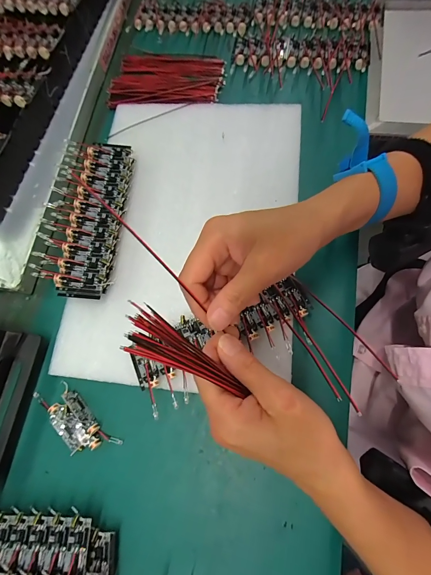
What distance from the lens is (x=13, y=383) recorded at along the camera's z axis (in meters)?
0.271

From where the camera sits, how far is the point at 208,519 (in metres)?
0.231

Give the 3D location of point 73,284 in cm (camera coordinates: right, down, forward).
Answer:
(-13.2, -0.2, 26.8)

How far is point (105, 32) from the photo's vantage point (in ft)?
1.259

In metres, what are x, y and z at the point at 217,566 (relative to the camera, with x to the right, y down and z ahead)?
(0.001, 0.213, 0.220)

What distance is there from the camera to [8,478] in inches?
9.76

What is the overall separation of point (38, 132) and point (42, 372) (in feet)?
0.876

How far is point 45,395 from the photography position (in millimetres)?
270

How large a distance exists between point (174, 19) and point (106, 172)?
0.272m

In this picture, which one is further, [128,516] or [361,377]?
[361,377]

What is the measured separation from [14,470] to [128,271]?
19.8cm

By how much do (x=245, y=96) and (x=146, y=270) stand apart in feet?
0.823

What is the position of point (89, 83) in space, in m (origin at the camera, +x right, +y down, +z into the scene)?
(-0.155, -0.250, 0.355)

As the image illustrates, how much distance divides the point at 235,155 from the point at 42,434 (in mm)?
333

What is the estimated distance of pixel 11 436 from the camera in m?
0.260

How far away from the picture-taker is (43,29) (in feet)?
1.093

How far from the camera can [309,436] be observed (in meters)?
0.155

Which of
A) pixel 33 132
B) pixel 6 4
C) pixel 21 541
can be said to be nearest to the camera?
pixel 21 541

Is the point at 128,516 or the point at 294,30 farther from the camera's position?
the point at 294,30

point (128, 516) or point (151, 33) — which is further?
point (151, 33)

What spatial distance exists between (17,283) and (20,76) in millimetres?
227

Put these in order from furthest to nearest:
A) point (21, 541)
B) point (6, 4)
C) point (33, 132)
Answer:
point (6, 4), point (33, 132), point (21, 541)

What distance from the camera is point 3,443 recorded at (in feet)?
0.842
